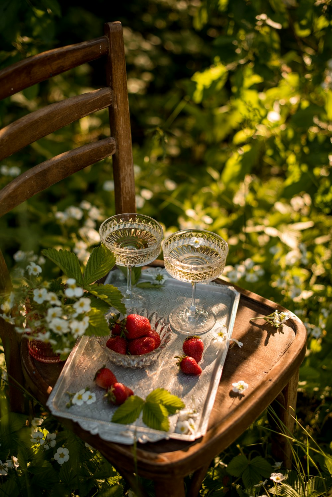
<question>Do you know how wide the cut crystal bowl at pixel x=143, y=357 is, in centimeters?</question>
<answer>I'd put it at 9.3 cm.</answer>
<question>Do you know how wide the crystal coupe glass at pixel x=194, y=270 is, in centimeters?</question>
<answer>I'd put it at 8.0 cm.</answer>
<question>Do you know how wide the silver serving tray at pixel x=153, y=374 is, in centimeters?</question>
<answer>I'd put it at 24.9 cm.</answer>
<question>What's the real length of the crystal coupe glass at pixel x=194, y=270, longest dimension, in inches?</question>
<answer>Looks like 6.2 in.</answer>
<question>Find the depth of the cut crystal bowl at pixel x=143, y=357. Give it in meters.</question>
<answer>That's 0.968 m.</answer>
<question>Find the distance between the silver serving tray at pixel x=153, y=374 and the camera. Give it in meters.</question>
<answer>Roughly 0.983 m from the viewpoint.</answer>
